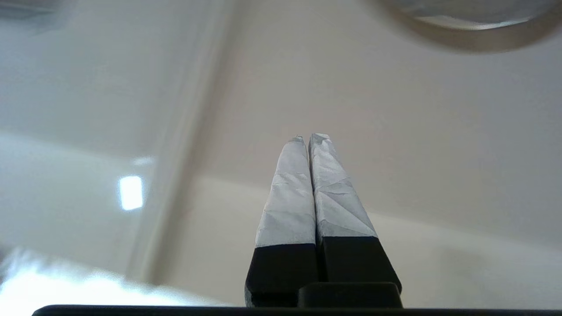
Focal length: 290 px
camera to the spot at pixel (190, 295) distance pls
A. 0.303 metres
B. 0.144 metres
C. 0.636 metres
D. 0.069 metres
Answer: A
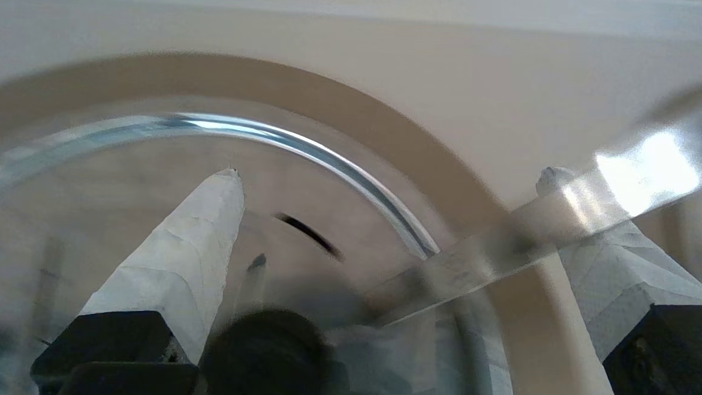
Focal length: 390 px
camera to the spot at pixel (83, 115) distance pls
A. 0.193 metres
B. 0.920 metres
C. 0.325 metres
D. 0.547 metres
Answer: A
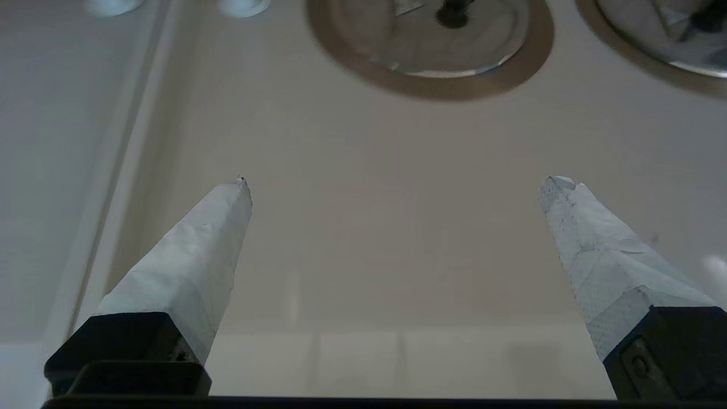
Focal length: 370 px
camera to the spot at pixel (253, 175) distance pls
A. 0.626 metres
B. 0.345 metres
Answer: B
